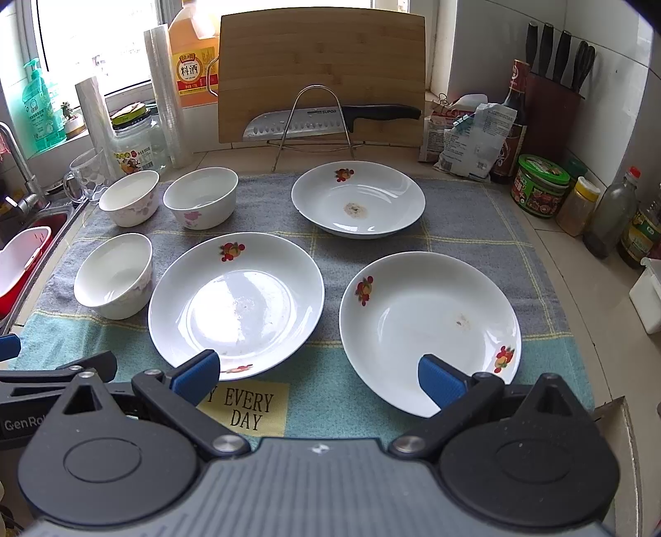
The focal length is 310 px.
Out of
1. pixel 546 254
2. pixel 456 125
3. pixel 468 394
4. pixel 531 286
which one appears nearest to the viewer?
pixel 468 394

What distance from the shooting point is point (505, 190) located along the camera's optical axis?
0.477m

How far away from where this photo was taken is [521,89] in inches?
14.07

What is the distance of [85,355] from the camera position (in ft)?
0.879

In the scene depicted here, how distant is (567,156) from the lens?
1.365 ft

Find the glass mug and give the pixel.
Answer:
[85, 174]

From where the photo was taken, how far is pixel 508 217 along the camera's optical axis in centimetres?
41.9

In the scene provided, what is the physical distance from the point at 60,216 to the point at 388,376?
0.704 m

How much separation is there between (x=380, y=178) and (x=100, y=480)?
0.473 m

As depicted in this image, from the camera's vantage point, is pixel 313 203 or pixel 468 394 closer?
pixel 468 394

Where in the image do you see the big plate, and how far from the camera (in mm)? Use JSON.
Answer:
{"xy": [236, 304], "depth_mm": 314}

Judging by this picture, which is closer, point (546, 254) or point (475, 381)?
point (475, 381)

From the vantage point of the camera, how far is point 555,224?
41.7cm

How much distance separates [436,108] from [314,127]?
235 mm

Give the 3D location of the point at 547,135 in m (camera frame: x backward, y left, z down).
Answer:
(-0.403, -0.419, -0.274)

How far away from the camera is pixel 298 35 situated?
1.261 feet

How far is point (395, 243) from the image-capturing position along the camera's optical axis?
1.222 feet

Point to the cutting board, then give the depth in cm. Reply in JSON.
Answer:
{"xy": [322, 58], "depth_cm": 40.4}

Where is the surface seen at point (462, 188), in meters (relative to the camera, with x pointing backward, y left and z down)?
(-0.466, -0.242, -0.161)

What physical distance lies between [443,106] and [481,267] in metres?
0.324
